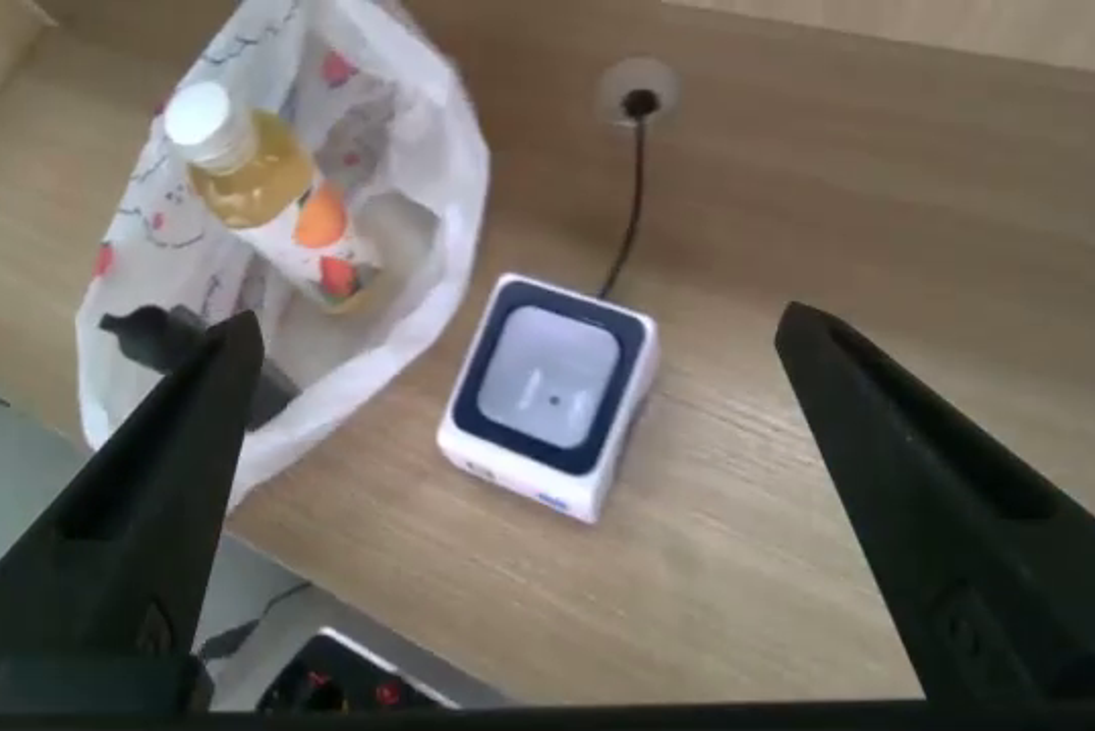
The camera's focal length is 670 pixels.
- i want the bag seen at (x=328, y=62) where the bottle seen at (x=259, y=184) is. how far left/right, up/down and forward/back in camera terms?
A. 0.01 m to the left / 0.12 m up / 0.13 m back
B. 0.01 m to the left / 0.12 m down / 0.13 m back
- B
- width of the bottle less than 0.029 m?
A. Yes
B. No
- B
